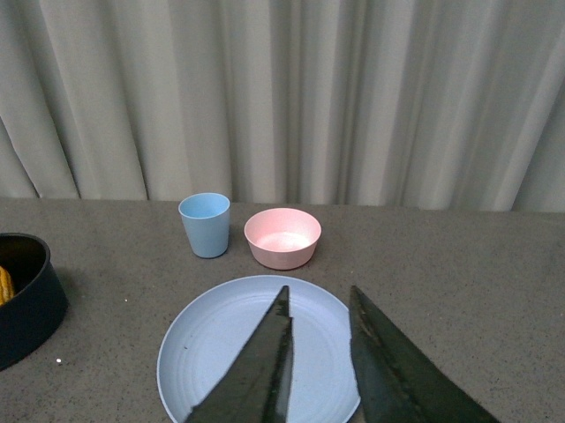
### What's nearer the camera in this picture, the point at [86, 32] or the point at [428, 340]?
the point at [428, 340]

### Compute the depth of the point at [362, 166] in camera coordinates.
0.680 m

### What distance separates the point at [72, 88] from the camera?
0.587 m

